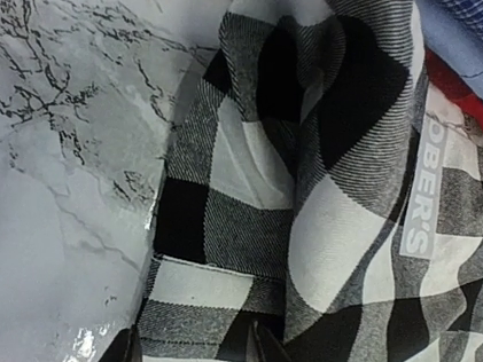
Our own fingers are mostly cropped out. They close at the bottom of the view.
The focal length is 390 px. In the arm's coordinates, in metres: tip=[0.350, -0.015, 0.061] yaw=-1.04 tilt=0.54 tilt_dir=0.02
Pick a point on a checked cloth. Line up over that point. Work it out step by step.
Checked cloth: at (337, 212)
Where the gripper would land: (156, 285)
Error right in the picture ≈ 0.043 m
Error up in the picture ≈ 0.034 m
Picture right, in the arm's axes = (cos(yaw), sin(yaw)) = (cos(-1.04), sin(-1.04)) = (0.506, -0.862)
Picture up, in the arm's axes = (-sin(yaw), cos(yaw)) = (0.862, 0.506)
Move = error right * picture right + error up * picture up = 0.043 * (0.506, -0.862) + 0.034 * (0.862, 0.506) = (0.051, -0.020) m
Goal = tip + move = (0.350, -0.015) + (0.051, -0.020) = (0.401, -0.035) m
Distance to move = sqrt(0.051^2 + (-0.020)^2) = 0.055 m
Lined up before the move (within 0.02 m)? 0.055 >= 0.02, so no
